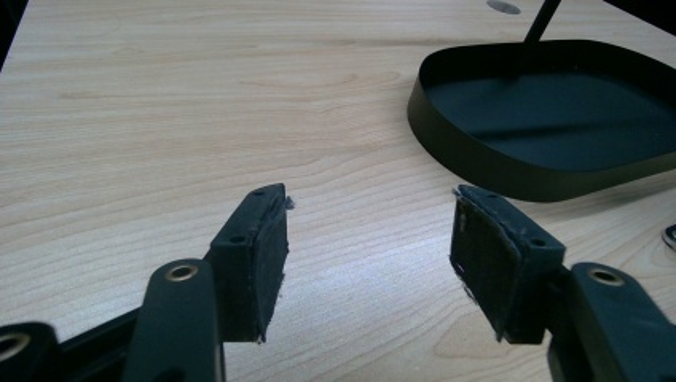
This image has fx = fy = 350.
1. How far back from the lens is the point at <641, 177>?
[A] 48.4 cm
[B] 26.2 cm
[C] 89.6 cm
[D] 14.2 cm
[B] 26.2 cm
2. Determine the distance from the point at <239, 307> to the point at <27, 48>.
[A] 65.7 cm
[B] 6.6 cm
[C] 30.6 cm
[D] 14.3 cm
[C] 30.6 cm
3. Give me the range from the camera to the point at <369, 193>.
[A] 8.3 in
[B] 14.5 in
[A] 8.3 in
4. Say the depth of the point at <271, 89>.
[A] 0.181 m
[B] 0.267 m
[B] 0.267 m
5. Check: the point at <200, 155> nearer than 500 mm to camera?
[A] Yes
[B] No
[A] Yes
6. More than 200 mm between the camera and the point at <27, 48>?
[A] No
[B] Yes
[B] Yes
